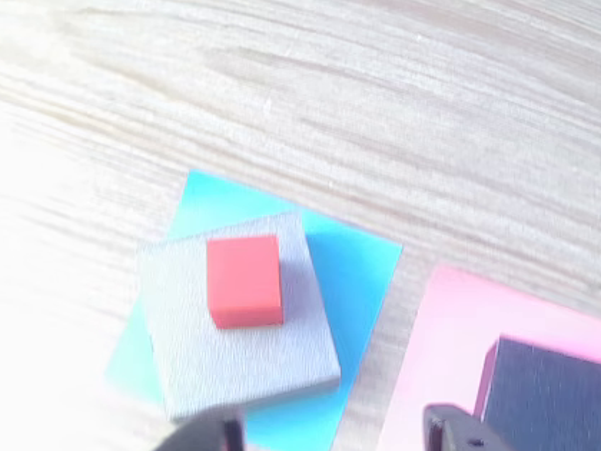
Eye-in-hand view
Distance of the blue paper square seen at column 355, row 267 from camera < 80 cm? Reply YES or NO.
YES
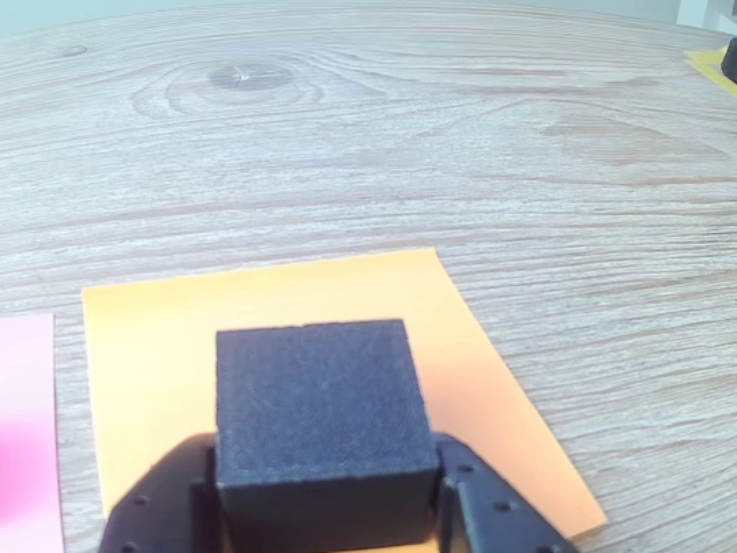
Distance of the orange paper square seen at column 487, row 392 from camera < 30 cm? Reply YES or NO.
YES
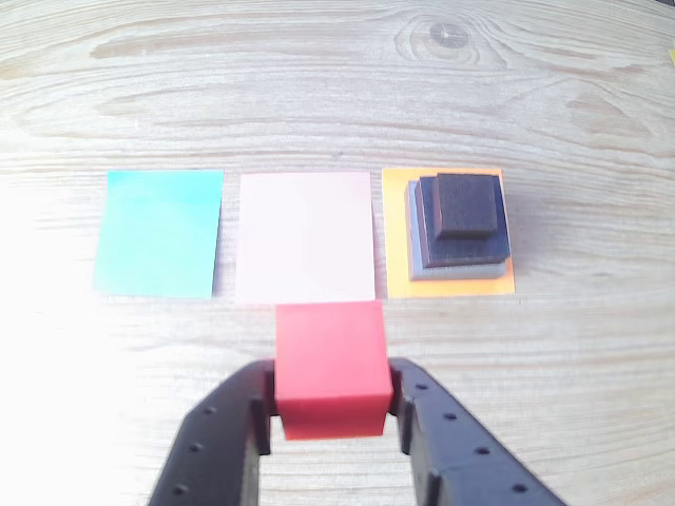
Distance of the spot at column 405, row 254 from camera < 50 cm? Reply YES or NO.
YES
